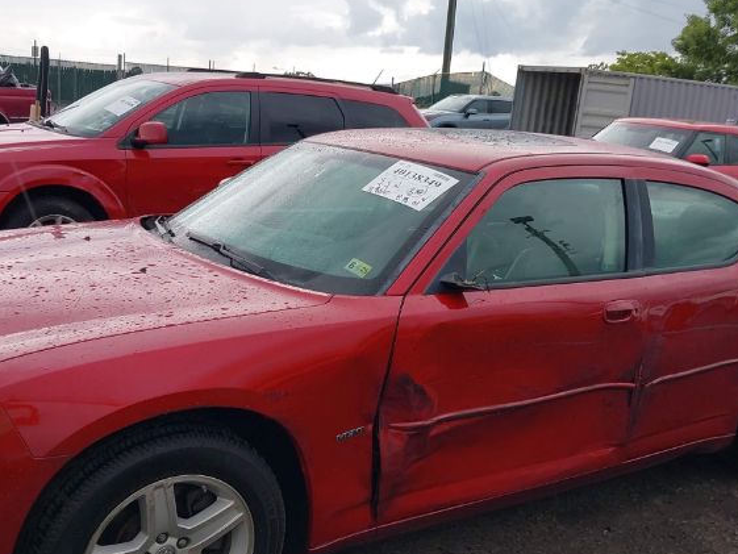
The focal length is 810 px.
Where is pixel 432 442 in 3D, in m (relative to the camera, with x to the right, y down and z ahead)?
(0.20, 0.54, 2.65)

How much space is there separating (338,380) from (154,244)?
115cm

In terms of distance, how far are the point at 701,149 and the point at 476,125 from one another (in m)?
9.88

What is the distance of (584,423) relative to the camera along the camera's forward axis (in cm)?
306

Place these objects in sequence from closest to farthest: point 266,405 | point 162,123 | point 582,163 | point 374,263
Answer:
1. point 266,405
2. point 374,263
3. point 582,163
4. point 162,123

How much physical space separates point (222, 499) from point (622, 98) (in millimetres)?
13907

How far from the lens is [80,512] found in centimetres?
203

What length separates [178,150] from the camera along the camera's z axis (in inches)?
242

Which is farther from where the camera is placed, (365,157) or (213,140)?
(213,140)

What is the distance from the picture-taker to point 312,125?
21.7 ft

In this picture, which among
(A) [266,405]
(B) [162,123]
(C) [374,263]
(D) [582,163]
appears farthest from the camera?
(B) [162,123]

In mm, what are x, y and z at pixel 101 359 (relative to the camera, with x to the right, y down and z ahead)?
(-698, 216, 2107)

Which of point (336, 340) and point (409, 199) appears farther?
point (409, 199)

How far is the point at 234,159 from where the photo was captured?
6311 millimetres

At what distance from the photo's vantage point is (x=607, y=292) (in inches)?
120

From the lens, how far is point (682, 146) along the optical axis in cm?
1012

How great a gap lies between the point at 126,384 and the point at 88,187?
4.07 m

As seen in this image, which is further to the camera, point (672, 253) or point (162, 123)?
point (162, 123)

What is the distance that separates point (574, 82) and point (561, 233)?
12.8m

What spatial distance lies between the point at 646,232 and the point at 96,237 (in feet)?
7.30

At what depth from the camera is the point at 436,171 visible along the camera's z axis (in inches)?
118

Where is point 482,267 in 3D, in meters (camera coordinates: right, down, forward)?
(0.39, -0.03, 2.81)

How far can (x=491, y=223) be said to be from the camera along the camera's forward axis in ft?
9.41
